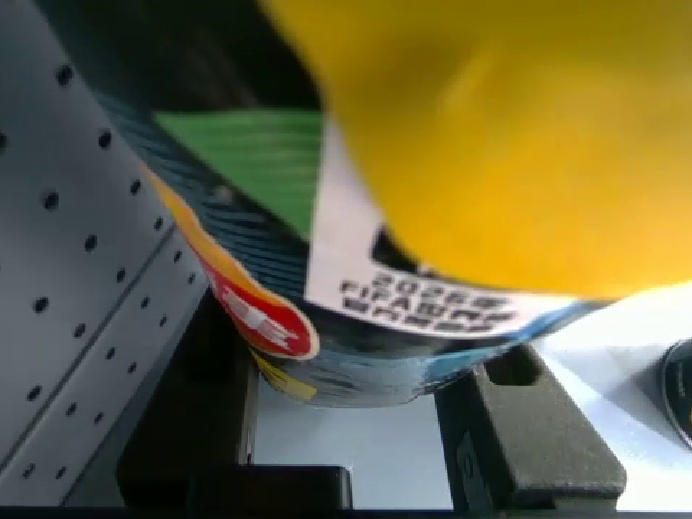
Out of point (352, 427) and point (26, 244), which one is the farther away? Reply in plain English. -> Measured from the camera, the farther of point (352, 427) and point (26, 244) is point (352, 427).
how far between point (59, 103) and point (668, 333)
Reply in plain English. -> The distance separating point (59, 103) and point (668, 333) is roughly 27.5 cm.
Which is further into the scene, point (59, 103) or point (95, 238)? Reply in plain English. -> As for point (59, 103) and point (95, 238), the farther away is point (95, 238).
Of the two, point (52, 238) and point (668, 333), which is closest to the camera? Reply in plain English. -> Between point (52, 238) and point (668, 333), the one closer to the camera is point (52, 238).
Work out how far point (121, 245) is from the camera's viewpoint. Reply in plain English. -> The distance from the camera to point (121, 245) comes out to 16.8 cm.
